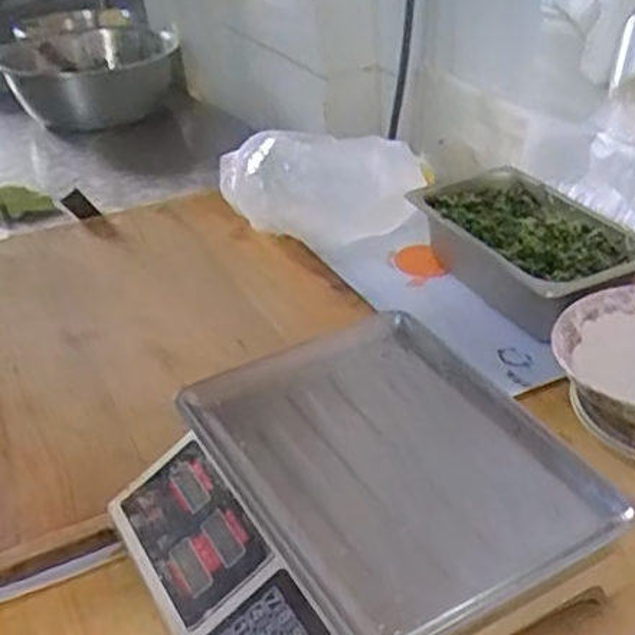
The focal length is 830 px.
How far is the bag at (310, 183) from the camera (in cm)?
108.5
